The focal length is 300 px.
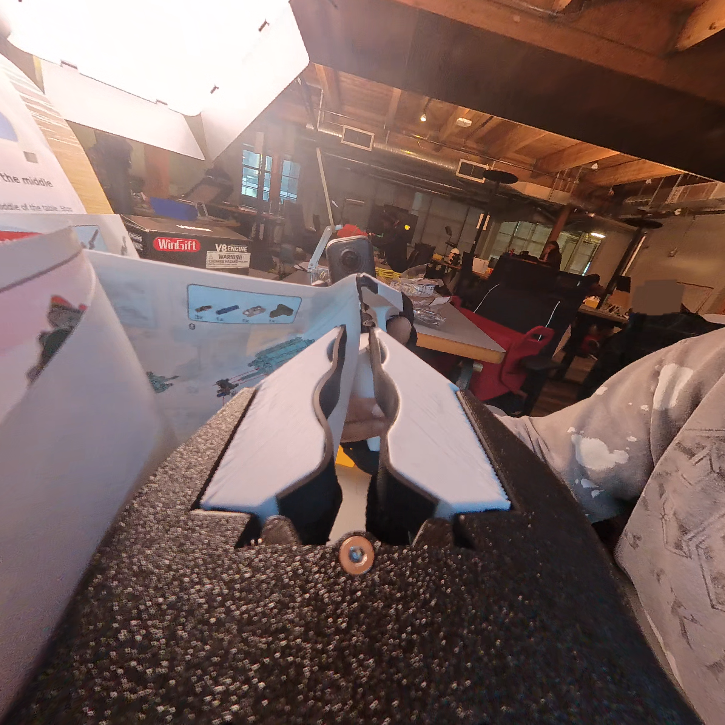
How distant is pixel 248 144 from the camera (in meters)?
4.400

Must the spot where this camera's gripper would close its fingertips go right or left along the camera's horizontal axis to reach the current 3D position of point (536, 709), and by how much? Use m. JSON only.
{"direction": "right", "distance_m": 0.021}

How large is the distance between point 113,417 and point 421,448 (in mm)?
87

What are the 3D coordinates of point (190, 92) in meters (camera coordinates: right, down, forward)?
(-0.250, -0.392, 0.441)

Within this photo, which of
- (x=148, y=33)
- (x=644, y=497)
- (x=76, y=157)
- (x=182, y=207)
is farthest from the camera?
(x=182, y=207)

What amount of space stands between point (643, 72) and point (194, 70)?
15.270ft

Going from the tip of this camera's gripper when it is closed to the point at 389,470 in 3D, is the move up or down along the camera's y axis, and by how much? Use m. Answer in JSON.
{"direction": "down", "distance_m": 0.039}

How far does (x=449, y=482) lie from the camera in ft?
0.225

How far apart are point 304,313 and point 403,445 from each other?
0.093 metres

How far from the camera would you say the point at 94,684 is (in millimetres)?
39

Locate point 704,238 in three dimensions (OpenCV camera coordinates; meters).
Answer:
(5.160, -1.868, 4.596)

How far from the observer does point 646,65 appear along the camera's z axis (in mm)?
2968

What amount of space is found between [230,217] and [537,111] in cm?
355.7

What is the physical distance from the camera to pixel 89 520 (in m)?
0.072

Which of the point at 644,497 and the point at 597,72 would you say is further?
the point at 597,72

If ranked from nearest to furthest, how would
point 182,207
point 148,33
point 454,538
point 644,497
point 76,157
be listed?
point 454,538 → point 76,157 → point 644,497 → point 148,33 → point 182,207

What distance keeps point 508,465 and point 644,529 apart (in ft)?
1.221

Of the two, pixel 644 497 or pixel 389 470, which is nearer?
pixel 389 470

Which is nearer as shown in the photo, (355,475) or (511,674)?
(511,674)

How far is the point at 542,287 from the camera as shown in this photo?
1.346 metres

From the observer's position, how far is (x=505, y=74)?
10.004ft

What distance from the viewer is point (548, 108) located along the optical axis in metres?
3.198

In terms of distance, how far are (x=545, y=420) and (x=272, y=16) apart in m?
0.606

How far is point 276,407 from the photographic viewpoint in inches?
3.51

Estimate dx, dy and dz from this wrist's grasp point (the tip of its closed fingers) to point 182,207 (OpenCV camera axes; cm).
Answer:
(-121.0, -102.8, 189.4)

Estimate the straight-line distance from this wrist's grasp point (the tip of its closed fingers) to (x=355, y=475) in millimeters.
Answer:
331

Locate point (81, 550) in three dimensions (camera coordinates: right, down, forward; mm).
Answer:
(-62, 42, 67)
